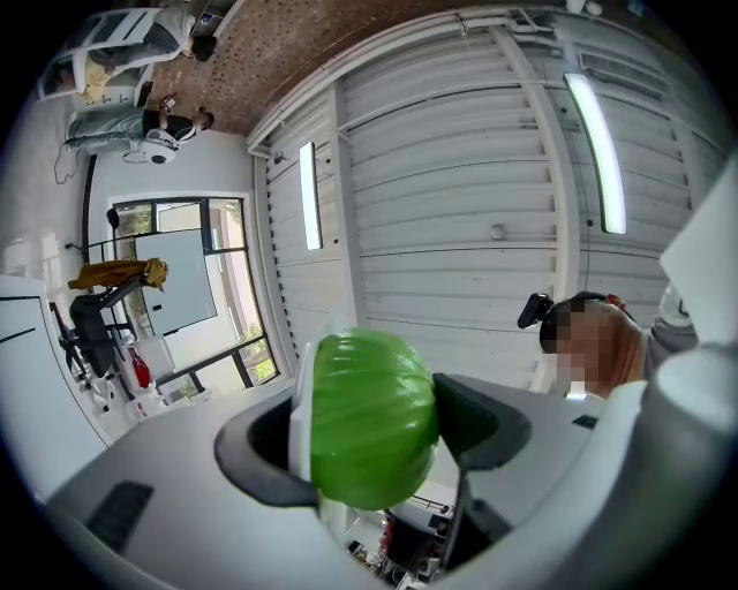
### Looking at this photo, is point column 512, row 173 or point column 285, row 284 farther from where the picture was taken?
Of point column 512, row 173 and point column 285, row 284, the more distant from the viewpoint is point column 285, row 284.

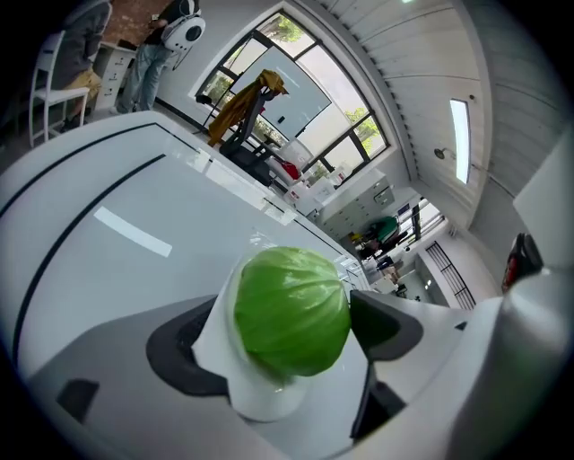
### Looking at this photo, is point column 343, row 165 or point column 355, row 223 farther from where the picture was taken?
Of point column 343, row 165 and point column 355, row 223, the more distant from the viewpoint is point column 355, row 223.

